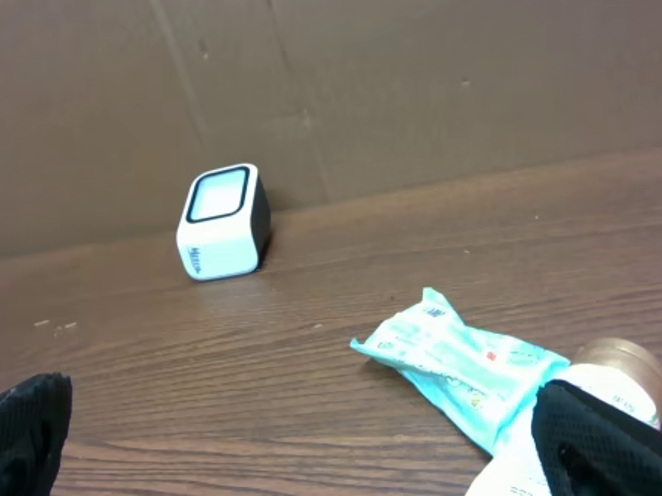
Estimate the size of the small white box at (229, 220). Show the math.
Actual span ≈ 10.8 cm
Opposite edges: (177, 231), (269, 213)
Span in pixels = √((269 − 177)² + (231 − 213)²) = 94 px
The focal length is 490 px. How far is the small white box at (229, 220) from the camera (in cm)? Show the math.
Depth = focal length × actual span / span in pixels = 490 × 10.8 / 94 = 56.3 cm
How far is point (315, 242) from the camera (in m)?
0.561
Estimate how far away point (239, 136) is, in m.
0.650
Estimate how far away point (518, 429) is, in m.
0.247
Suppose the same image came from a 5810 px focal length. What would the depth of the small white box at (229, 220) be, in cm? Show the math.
Depth = focal length × actual span / span in pixels = 5810 × 10.8 / 94 = 667.5 cm
